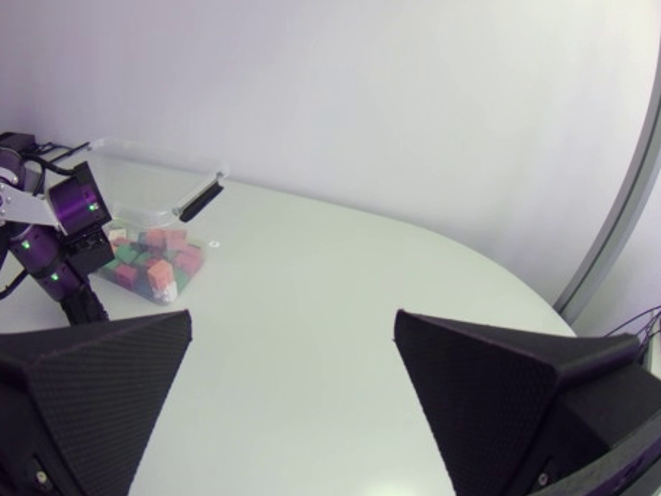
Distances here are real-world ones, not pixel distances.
The straight-line distance between the spot at pixel (371,115) and the spot at pixel (558,119) is 47cm.
For the spot at pixel (371,115) versus the spot at pixel (332,447), closer to the camera is the spot at pixel (332,447).
The spot at pixel (558,119) appears at a camera distance of 61cm.
From where the picture was taken, the spot at pixel (566,270) is about 82cm away.
Along the camera's viewing axis, the spot at pixel (168,64) is 65cm out.
Seen from the camera, the spot at pixel (296,356) lies at a depth of 43cm.
